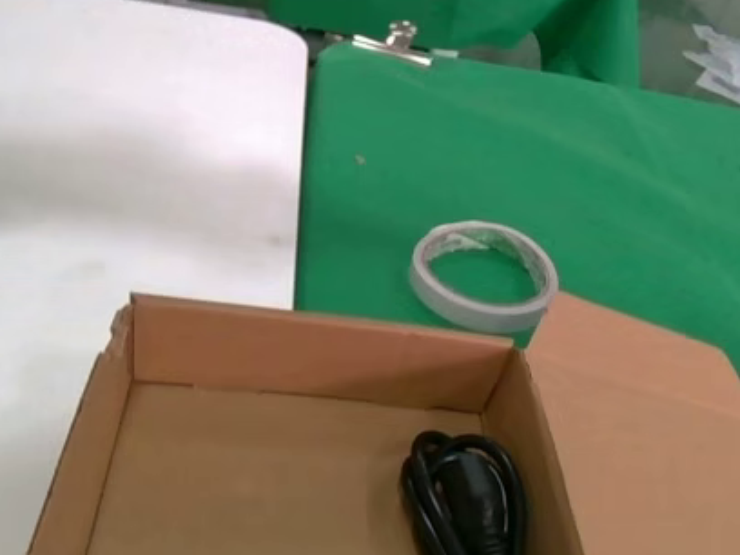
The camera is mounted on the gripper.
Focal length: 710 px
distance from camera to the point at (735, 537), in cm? 30.1 centimetres
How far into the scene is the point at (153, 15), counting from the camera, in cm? 64.6 centimetres
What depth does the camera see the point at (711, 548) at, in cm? 28.9 centimetres
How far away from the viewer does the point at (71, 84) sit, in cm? 54.0 centimetres
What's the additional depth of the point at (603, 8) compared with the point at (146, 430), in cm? 94.8 centimetres
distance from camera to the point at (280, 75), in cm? 60.5 centimetres
